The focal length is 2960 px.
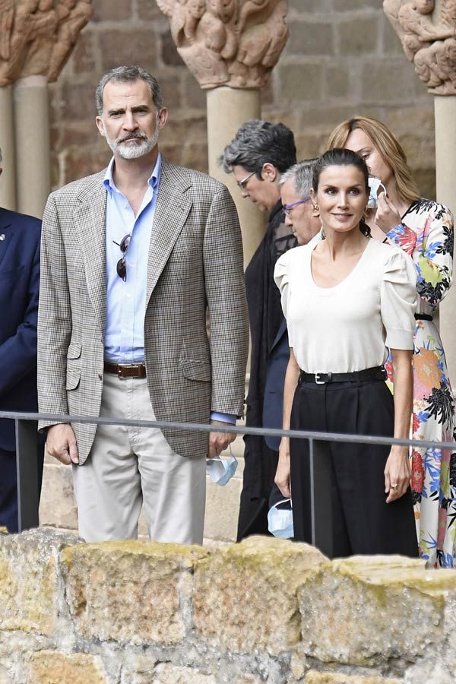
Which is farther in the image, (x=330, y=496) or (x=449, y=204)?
(x=449, y=204)

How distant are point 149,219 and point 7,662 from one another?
4.49ft

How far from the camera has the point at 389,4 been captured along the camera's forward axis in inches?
534

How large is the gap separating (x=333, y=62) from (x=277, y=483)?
1285 cm

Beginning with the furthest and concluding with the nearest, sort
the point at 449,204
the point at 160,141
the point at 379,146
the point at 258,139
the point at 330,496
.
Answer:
the point at 160,141
the point at 449,204
the point at 258,139
the point at 379,146
the point at 330,496

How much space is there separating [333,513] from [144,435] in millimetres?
807

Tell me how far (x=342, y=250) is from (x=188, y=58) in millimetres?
7445

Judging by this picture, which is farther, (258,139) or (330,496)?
(258,139)

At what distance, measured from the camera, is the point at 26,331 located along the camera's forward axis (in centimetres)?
976

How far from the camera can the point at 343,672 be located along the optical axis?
23.9 feet

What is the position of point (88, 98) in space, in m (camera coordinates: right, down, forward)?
(-1.04, -1.82, 22.12)

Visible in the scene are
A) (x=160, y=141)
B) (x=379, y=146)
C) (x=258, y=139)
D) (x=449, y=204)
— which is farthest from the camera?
(x=160, y=141)

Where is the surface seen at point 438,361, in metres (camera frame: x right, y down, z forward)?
(0.66, 0.06, 9.28)

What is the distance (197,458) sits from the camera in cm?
885

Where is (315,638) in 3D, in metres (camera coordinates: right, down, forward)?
(0.22, 0.74, 7.36)

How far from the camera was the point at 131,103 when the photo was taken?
8.70 meters

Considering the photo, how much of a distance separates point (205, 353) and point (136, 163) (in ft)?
2.03

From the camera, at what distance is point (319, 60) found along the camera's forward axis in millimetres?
21406

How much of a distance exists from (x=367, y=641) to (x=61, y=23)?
422 inches

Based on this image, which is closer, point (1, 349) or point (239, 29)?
point (1, 349)

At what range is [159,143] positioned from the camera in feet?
71.1

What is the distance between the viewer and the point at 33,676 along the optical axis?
8508 mm

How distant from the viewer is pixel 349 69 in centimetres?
2127
